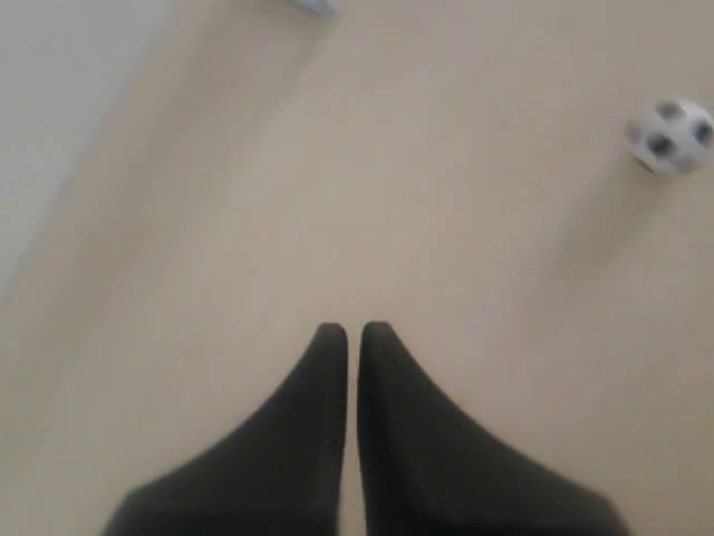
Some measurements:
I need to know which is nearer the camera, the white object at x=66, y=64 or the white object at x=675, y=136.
the white object at x=675, y=136
